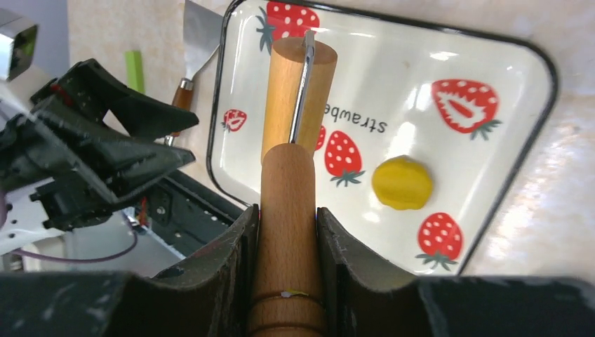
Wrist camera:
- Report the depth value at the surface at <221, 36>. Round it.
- 16in.
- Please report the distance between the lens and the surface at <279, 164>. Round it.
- 6in.
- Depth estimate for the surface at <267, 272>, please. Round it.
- 4in.
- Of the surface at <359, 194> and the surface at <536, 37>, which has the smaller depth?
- The surface at <536, 37>.
